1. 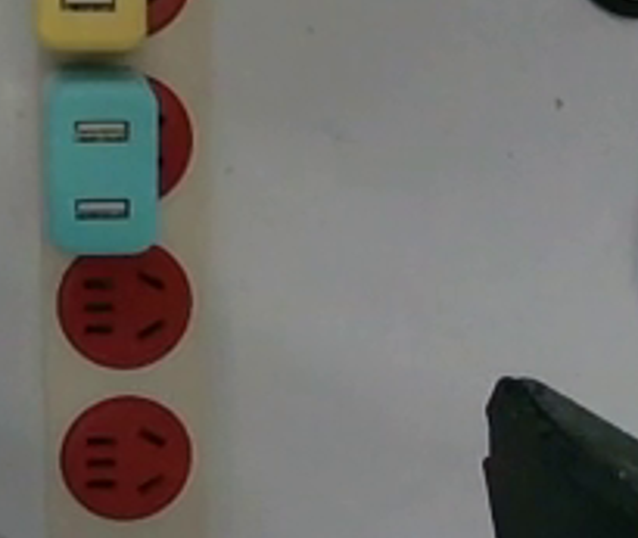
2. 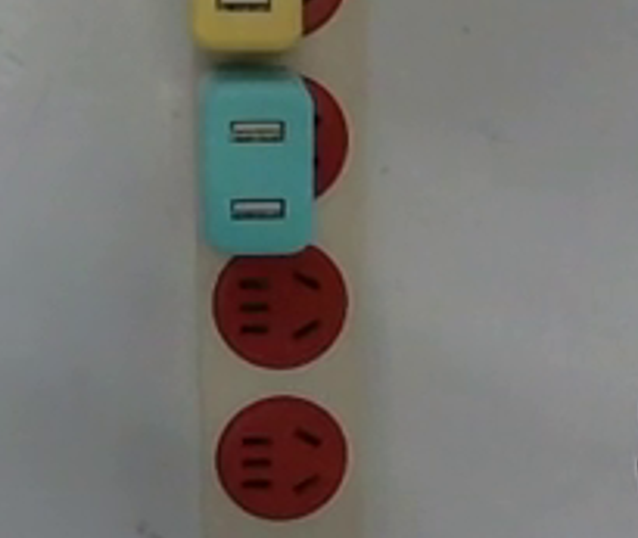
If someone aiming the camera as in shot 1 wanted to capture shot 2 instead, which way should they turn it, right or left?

left

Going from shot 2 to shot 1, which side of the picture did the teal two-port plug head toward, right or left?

left

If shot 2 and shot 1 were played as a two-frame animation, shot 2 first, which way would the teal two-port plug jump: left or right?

left

